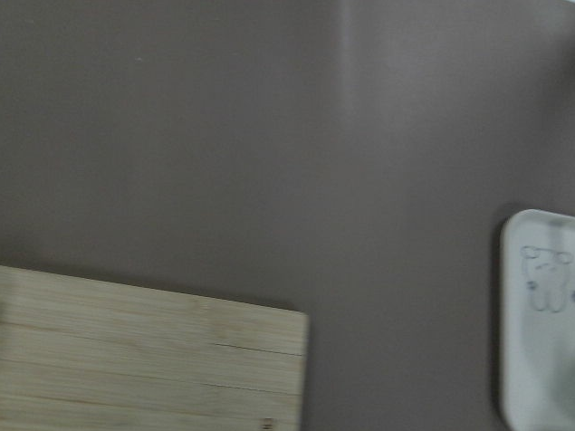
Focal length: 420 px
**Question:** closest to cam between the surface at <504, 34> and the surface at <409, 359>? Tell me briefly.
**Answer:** Pretty sure it's the surface at <409, 359>.

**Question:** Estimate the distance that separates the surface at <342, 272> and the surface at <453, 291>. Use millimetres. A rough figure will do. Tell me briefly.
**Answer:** I'd say 109 millimeters.

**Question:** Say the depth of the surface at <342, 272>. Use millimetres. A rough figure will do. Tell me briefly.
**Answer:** Close to 396 millimeters.

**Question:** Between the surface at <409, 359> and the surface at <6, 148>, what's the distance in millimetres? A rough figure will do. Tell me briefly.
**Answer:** 415 millimeters or so.

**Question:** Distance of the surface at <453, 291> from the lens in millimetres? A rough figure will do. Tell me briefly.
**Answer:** 404 millimeters or so.

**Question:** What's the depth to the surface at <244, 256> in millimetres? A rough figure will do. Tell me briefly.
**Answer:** About 389 millimeters from the camera.

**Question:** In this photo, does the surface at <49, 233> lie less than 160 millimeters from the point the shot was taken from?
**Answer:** No.

